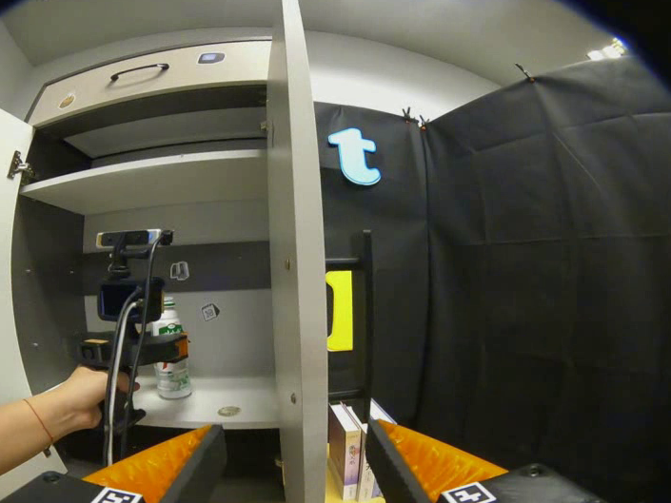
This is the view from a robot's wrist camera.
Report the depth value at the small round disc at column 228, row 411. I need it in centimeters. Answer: 41.2 cm.
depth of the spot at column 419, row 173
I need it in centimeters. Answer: 128.5 cm.
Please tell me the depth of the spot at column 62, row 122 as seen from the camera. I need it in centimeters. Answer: 36.0 cm.
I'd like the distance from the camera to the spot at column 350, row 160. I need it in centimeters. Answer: 119.8 cm.
